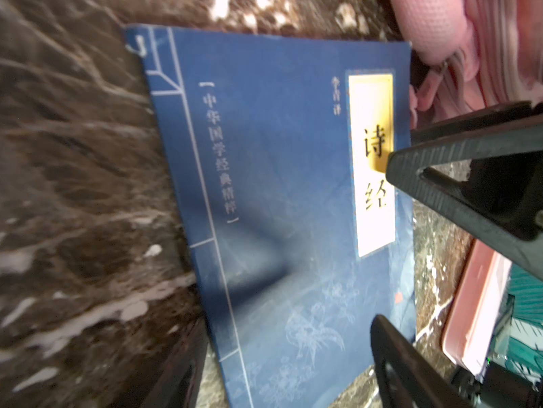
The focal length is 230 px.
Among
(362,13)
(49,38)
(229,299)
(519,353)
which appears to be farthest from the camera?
(519,353)

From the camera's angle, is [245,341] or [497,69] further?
[497,69]

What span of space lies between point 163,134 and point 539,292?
82.0 cm

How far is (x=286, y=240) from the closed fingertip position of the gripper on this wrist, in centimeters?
3.4

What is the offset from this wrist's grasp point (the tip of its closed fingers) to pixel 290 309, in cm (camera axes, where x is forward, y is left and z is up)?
(1.6, -0.4, 0.1)

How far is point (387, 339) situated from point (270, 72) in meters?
0.102

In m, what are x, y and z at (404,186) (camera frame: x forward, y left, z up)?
(0.117, -0.071, 0.009)

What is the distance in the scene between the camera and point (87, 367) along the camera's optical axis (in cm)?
8.2

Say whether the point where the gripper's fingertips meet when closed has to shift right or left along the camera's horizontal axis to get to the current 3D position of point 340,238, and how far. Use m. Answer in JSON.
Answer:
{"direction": "right", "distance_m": 0.031}

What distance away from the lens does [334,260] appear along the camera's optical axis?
120mm

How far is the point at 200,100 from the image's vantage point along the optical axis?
80 mm

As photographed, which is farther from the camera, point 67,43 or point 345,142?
point 345,142

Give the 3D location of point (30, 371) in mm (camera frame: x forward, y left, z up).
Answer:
(74, 71, -46)

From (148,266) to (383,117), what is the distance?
12.9 centimetres

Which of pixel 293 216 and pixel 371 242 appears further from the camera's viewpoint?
pixel 371 242

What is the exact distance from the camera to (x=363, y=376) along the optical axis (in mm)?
182

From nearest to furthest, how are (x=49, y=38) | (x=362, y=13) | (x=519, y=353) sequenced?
(x=49, y=38) < (x=362, y=13) < (x=519, y=353)

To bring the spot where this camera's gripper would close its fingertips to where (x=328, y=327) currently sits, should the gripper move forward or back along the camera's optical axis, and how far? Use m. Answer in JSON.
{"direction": "forward", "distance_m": 0.031}

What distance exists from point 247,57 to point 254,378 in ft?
0.421

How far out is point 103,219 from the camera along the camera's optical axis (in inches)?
3.07

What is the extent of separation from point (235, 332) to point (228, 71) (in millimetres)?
97

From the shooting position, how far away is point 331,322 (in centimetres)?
12.6

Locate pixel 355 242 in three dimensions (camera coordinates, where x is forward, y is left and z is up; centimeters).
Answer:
(12.5, -4.7, -2.0)

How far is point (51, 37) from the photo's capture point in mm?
66

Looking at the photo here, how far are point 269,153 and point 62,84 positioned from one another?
65 mm

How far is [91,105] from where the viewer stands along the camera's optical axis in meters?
0.072

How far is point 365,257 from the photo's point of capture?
131mm
